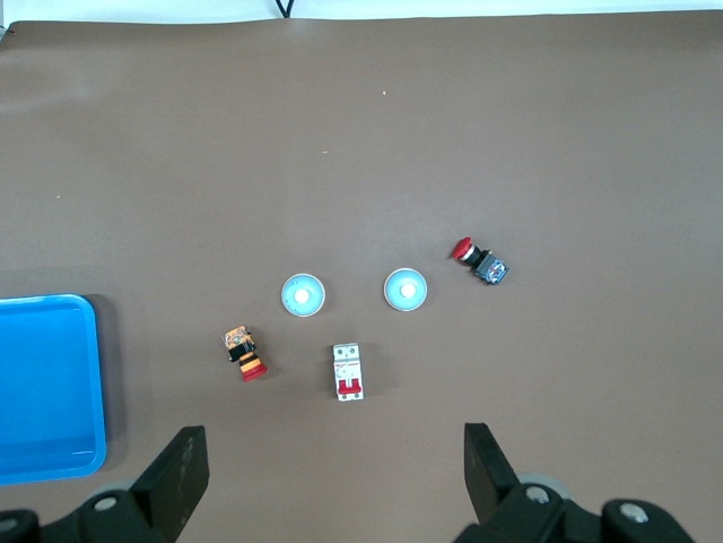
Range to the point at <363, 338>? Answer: 66.0 centimeters.
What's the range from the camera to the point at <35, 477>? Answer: 61.3 centimeters.
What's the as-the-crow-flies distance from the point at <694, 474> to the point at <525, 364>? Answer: 31.5 centimeters.
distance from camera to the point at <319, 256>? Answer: 65.9 centimeters.
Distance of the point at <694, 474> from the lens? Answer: 67.1 centimeters.
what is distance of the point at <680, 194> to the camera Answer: 66.9 centimeters.
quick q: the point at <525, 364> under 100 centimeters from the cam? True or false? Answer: True.
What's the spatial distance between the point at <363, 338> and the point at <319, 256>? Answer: 14.1 centimeters.
